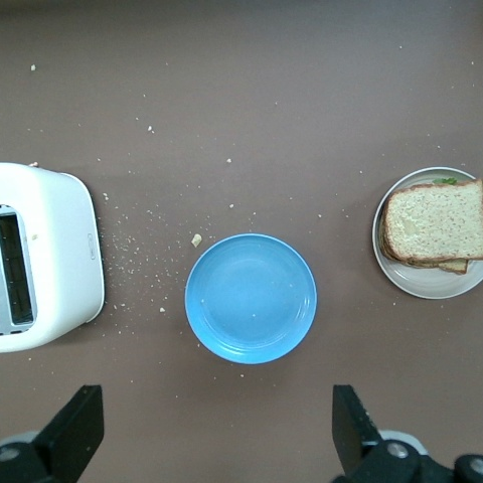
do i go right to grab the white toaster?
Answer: no
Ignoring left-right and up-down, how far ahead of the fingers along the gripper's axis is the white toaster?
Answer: 0.308 m
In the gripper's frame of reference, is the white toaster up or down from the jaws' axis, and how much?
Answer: up 0.042 m
